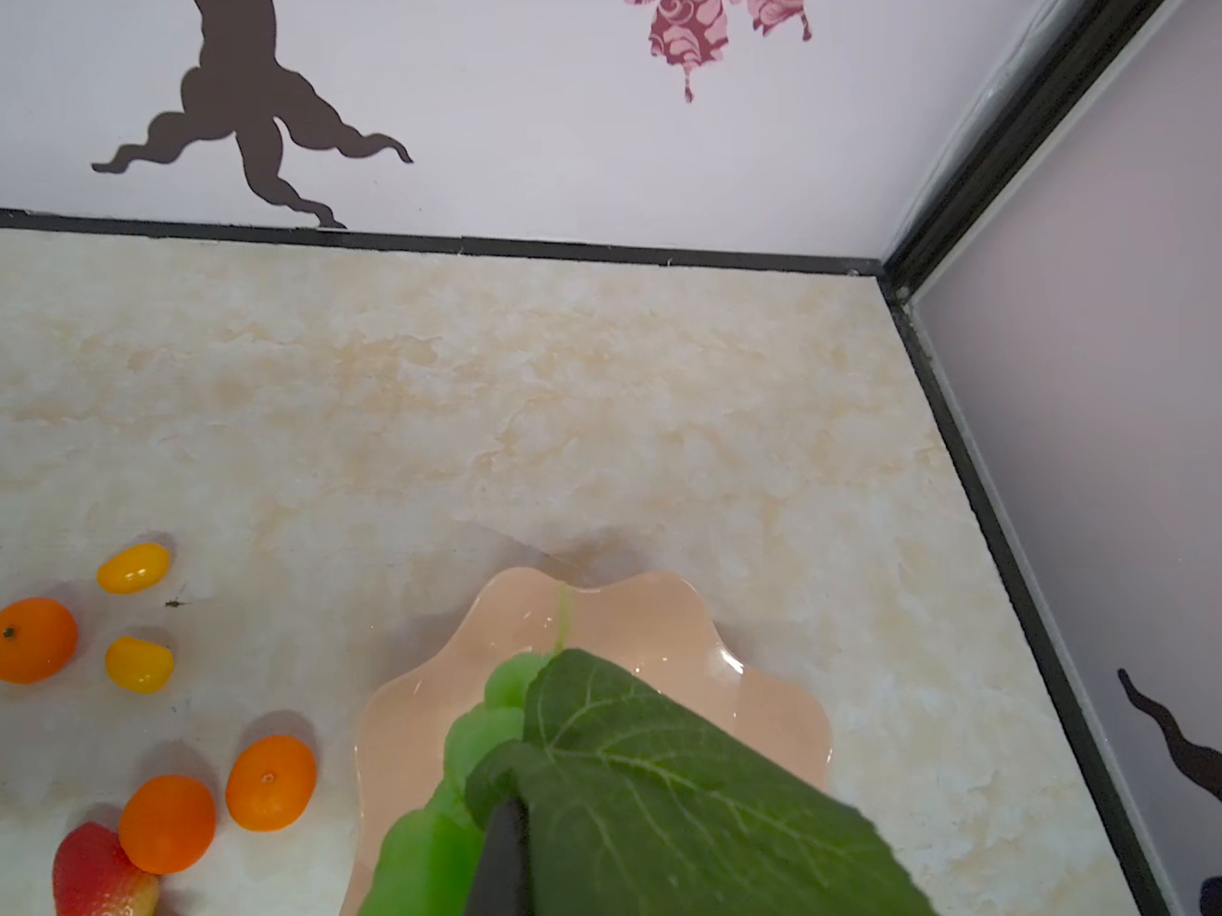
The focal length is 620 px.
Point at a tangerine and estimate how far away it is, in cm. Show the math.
Position in the image: (269, 792)
Edges: (232, 770), (310, 796)
Size in pixels = √((310 − 232)² + (796 − 770)²) = 82 px
Actual size ≈ 4.3 cm
Distance = focal length × actual size ÷ size in pixels = 620 × 4.3 ÷ 82 = 32.5 cm
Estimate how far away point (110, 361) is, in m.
0.46
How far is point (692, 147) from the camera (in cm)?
52.8
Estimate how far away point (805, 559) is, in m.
0.45
